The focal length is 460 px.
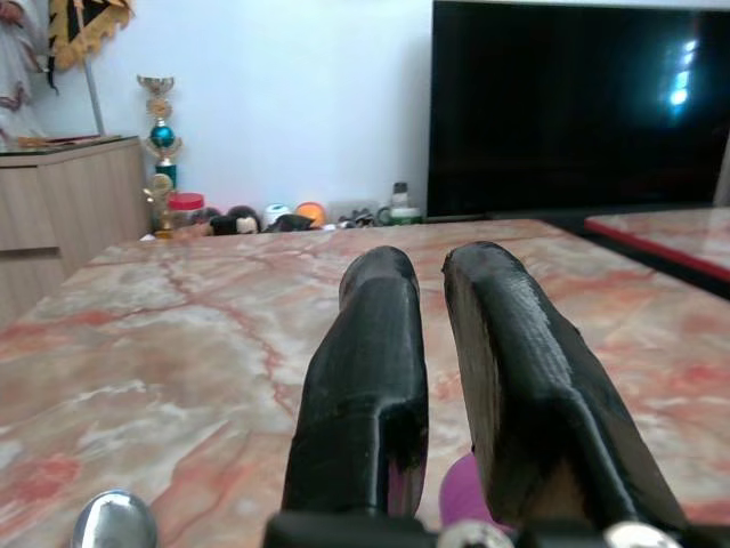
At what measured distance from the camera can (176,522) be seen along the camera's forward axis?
27.4cm

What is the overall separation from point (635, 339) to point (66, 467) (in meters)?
0.524

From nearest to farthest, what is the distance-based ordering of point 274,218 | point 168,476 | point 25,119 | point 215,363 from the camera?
1. point 168,476
2. point 215,363
3. point 25,119
4. point 274,218

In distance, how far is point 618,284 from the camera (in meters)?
0.623

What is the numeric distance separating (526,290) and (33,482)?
369 mm

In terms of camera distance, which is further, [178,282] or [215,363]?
[178,282]

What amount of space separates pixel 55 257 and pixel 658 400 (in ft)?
3.177

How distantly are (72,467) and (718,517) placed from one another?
0.419 meters

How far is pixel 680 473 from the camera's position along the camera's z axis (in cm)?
30.3

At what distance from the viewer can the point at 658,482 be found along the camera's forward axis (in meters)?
0.061

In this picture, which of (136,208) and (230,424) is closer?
(230,424)

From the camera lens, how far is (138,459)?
32.4 centimetres

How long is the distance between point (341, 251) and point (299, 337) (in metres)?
0.318

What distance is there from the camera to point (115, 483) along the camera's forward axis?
0.303 metres

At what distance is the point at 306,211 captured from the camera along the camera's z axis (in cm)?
139.3

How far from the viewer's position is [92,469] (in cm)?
31.6

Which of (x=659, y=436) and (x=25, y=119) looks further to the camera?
(x=25, y=119)

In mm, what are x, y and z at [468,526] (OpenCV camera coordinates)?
(12, 30, 53)

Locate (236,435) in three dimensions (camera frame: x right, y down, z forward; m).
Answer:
(-0.097, 0.126, 0.346)

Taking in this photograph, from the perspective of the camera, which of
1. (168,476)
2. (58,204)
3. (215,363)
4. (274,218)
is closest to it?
(168,476)

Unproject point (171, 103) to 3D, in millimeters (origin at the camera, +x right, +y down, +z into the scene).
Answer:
(-552, -481, 1303)

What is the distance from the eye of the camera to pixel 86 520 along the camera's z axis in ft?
0.830

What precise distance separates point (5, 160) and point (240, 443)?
76.5 centimetres
